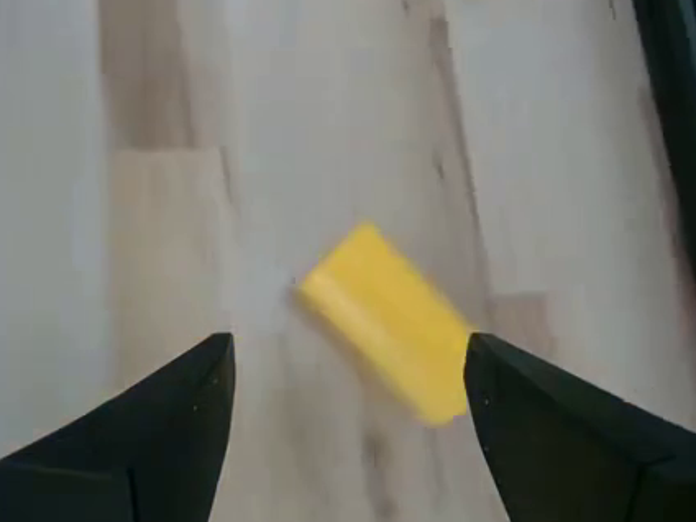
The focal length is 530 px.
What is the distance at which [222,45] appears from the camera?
0.18 meters

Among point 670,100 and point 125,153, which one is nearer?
point 125,153

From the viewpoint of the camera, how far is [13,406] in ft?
0.45

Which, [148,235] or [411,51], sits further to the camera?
[411,51]

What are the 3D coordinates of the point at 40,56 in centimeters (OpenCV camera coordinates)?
(-9.6, -6.4, 15.9)

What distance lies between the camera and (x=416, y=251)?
186 millimetres

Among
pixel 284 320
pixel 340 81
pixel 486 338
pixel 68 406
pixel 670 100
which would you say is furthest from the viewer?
pixel 670 100

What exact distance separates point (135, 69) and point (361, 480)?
14.8cm

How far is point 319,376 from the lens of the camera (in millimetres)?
167

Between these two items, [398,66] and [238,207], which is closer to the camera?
[238,207]

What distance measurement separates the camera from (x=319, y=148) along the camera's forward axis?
0.599ft

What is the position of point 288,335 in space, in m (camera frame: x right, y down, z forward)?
(-0.019, 0.023, 0.166)

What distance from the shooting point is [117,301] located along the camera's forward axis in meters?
0.15

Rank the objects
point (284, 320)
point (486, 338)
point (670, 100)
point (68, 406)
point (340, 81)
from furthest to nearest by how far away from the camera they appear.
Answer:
point (670, 100)
point (340, 81)
point (284, 320)
point (68, 406)
point (486, 338)

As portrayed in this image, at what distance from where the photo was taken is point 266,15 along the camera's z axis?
0.19m

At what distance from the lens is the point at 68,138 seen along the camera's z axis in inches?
6.17

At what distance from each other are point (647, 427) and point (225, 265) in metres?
0.12

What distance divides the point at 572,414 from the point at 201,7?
170 millimetres

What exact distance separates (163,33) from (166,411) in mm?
146

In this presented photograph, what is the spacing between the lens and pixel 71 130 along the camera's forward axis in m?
0.16

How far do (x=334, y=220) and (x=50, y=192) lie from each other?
0.09m

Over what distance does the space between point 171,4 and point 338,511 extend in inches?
6.77

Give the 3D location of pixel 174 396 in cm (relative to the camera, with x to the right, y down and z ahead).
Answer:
(-2.5, 1.9, 7.4)
